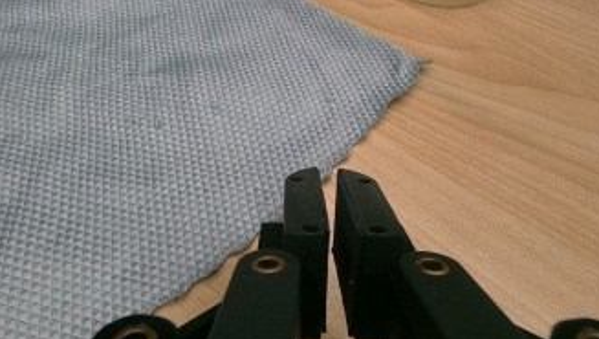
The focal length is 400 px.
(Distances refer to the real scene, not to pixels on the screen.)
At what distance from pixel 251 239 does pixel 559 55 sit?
0.177 metres

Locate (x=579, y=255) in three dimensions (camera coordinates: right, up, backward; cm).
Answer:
(9.7, -3.0, -13.7)

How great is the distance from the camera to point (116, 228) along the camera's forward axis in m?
0.140

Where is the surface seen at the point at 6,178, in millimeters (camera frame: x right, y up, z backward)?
(-112, -4, -150)

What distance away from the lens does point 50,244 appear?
0.135m

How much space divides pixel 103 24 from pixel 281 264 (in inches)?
7.31

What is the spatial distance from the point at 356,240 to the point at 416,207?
7.6cm

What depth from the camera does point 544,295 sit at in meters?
0.129

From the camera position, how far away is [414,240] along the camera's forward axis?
139mm

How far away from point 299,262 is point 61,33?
0.191 m

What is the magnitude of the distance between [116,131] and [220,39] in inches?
2.75

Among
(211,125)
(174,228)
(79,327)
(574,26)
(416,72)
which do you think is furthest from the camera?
(574,26)

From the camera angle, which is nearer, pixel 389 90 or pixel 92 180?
pixel 92 180

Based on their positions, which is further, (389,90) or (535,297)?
(389,90)

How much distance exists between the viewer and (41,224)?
0.458 ft

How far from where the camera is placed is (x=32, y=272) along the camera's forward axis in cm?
12.9

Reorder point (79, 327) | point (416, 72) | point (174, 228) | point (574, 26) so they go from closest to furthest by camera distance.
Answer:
point (79, 327) < point (174, 228) < point (416, 72) < point (574, 26)

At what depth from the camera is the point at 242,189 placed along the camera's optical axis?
5.92 inches

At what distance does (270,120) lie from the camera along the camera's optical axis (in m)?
0.169

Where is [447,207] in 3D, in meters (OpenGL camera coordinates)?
(0.055, -0.014, -0.147)

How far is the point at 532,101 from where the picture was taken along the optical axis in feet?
0.593

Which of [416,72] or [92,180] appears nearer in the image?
[92,180]

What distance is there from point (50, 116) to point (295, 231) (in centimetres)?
14.4
